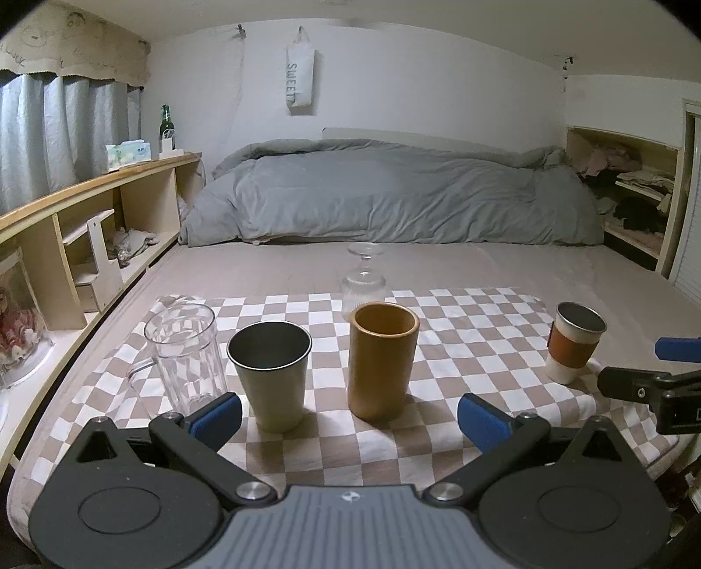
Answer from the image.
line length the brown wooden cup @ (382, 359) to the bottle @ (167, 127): 57 inches
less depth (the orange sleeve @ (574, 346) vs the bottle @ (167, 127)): the orange sleeve
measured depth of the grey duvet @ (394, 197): 45 inches
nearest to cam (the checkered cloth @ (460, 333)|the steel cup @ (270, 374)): the steel cup
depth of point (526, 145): 55 inches
